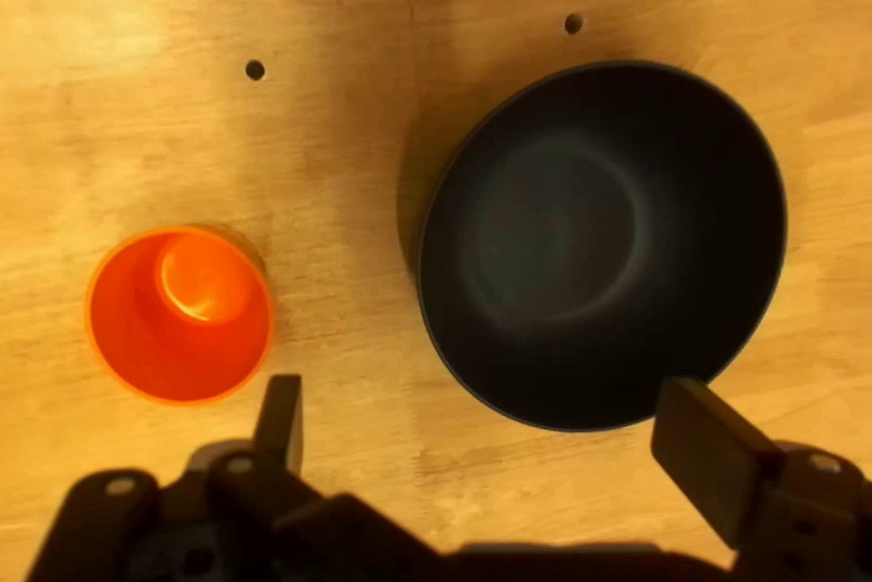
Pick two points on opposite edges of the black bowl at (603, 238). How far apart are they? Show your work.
Actual size ≈ 17.3 cm
Opposite edges: (434, 344), (767, 144)
Size in pixels = √((767 − 434)² + (344 − 144)²) = 388 px
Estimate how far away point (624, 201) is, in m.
0.356
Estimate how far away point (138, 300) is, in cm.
33.5
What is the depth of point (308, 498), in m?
0.101
